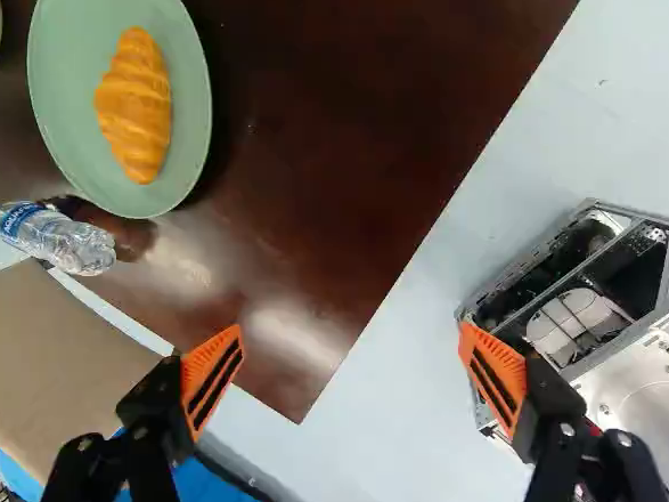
I need to know which is nearer the camera, the point at column 396, row 499 or the plate @ column 189, row 106.
The plate @ column 189, row 106
What's the range from the camera to the dining table @ column 351, row 116 (centimetres)?
Approx. 25.1 centimeters
How far away from the viewer does the croissant @ column 133, row 106 sit (centimetres)?
Approx. 27.1 centimeters
the depth at the point at column 52, row 420 (centimetres)?
Approx. 51.2 centimeters
The point at column 532, row 59 closer than the point at column 584, row 74? Answer yes or no.
Yes
